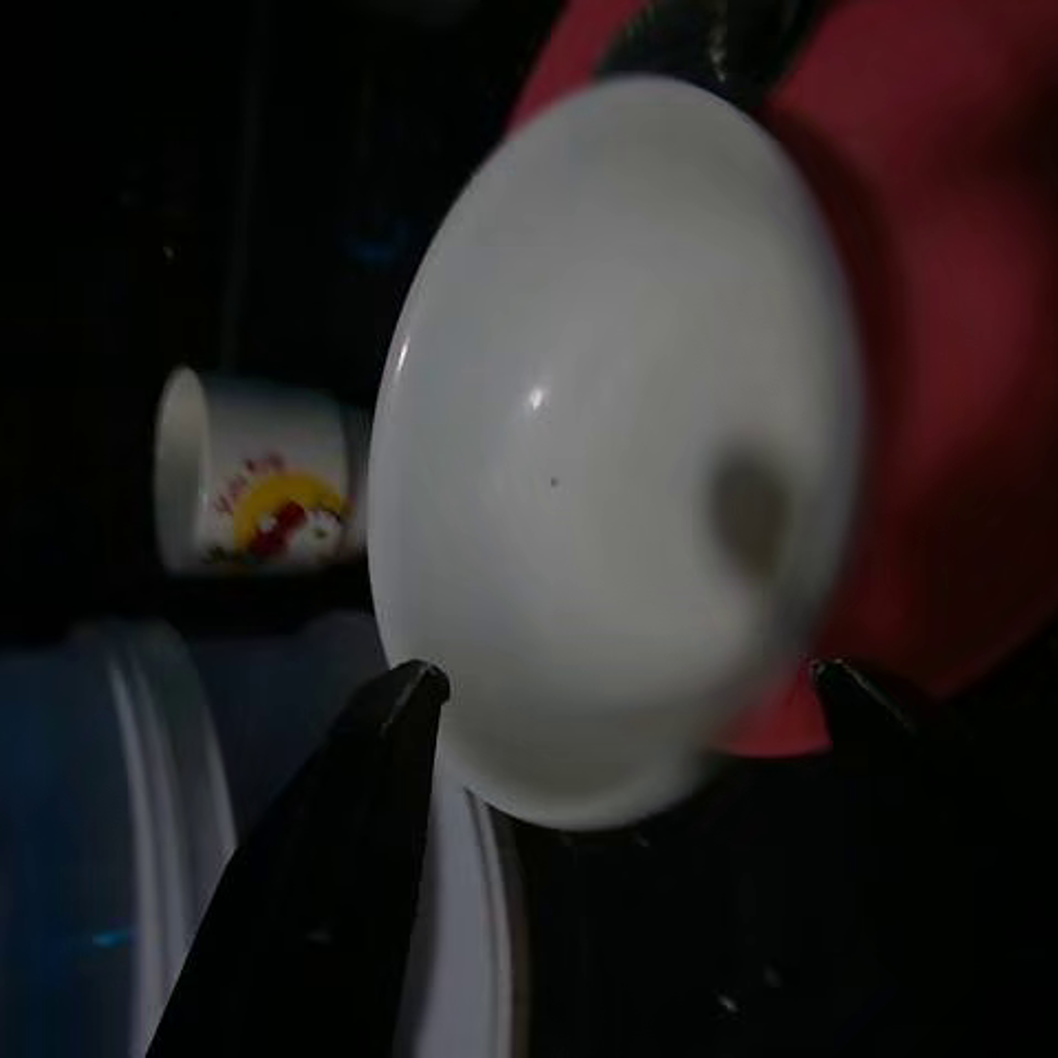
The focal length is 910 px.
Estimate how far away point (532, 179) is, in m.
0.223
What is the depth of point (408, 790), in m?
0.092
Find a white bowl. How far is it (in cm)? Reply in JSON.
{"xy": [627, 331], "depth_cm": 22.7}
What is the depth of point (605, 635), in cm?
23.2
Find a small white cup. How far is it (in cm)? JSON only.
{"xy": [258, 463], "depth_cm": 34.4}
